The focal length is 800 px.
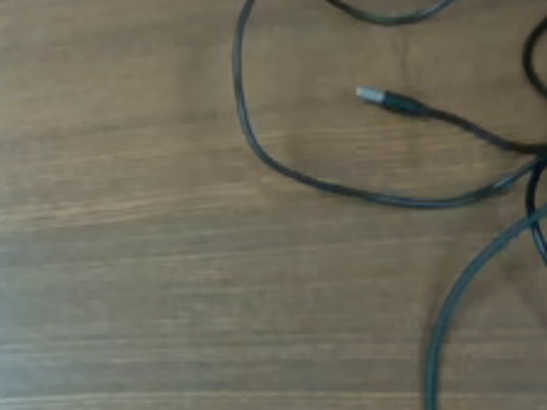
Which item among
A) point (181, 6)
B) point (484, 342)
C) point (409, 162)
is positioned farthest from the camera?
point (181, 6)

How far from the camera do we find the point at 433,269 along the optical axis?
365mm

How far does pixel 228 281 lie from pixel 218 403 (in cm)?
5.5

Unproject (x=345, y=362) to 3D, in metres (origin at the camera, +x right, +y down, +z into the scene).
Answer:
(0.029, 0.067, 0.350)

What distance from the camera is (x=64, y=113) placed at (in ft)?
1.356

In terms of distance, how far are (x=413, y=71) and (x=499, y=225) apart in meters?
0.089

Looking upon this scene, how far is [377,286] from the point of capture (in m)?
0.363

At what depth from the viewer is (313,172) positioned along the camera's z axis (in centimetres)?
38.8

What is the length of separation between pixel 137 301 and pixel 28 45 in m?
0.170

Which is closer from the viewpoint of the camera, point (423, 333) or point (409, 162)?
point (423, 333)

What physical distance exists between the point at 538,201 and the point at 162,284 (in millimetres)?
174

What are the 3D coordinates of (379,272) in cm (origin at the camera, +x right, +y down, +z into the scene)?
(4.6, 3.0, 36.6)

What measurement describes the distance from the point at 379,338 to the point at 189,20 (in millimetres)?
199

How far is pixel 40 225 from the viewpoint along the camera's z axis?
0.386m

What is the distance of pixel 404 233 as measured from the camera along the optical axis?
37.3cm

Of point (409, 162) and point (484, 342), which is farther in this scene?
point (409, 162)

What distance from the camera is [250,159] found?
0.394m

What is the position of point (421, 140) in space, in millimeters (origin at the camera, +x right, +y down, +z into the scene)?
(68, -31, 391)

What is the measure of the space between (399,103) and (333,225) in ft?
0.224

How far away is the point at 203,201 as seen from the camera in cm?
38.6

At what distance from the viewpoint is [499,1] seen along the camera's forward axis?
0.421 meters

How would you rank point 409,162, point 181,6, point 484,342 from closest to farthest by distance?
point 484,342 < point 409,162 < point 181,6
